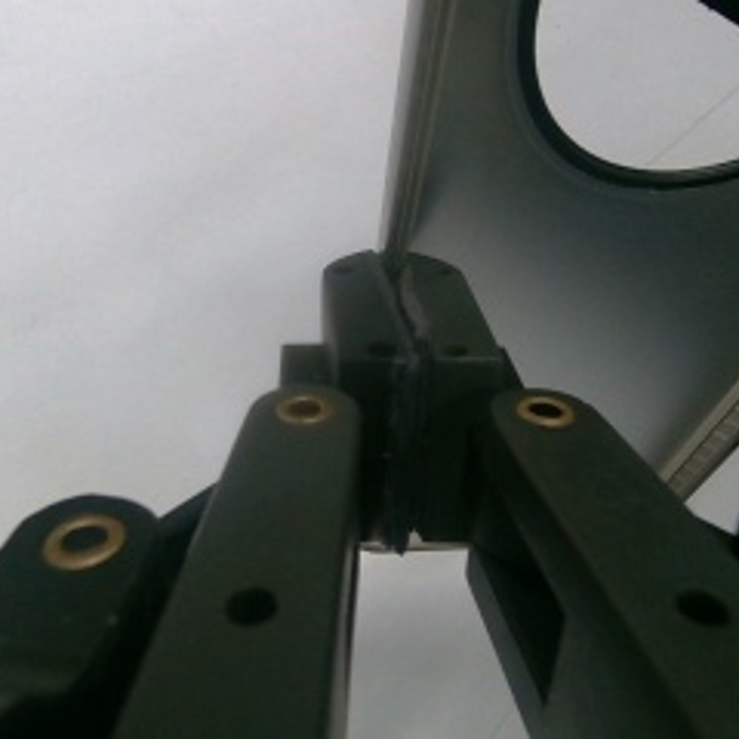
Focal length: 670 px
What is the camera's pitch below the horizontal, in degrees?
roughly 57 deg
